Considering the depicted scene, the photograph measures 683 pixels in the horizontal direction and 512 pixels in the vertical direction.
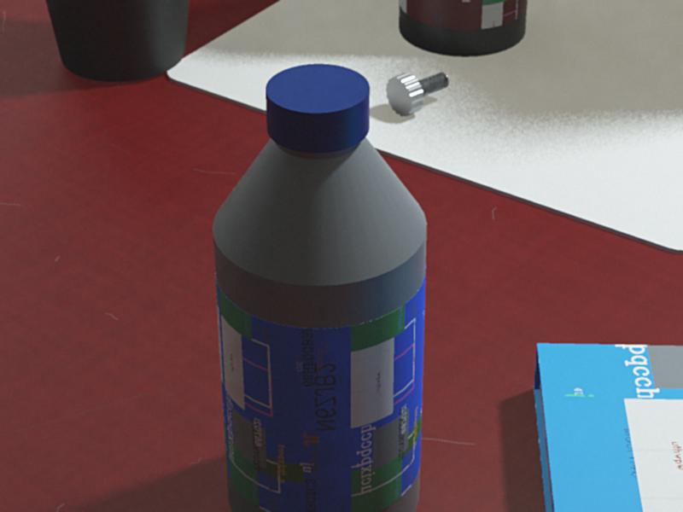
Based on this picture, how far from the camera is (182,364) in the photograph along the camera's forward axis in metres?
0.620

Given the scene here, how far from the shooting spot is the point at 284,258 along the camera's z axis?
477 mm

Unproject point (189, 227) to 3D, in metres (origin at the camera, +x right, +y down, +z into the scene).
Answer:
(-0.064, -0.012, 0.698)

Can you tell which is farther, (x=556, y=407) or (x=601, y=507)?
(x=556, y=407)

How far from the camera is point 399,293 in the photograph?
0.489m

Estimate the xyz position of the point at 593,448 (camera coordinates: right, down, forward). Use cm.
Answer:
(8.3, 6.3, 54.7)

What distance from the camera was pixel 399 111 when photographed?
2.532ft

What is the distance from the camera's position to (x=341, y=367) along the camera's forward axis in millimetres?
493

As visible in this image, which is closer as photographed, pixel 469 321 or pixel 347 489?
pixel 347 489

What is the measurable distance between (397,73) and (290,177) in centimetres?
34.1

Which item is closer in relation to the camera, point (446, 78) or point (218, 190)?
point (218, 190)

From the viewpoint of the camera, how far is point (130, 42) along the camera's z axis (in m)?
0.789

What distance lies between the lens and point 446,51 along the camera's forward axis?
82.2cm

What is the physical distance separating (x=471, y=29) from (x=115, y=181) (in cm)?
20.0

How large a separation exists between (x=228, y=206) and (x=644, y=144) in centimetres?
30.7

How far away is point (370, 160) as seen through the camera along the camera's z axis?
0.484 meters

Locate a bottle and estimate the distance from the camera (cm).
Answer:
[321, 310], 48.0 cm

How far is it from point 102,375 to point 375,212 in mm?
176
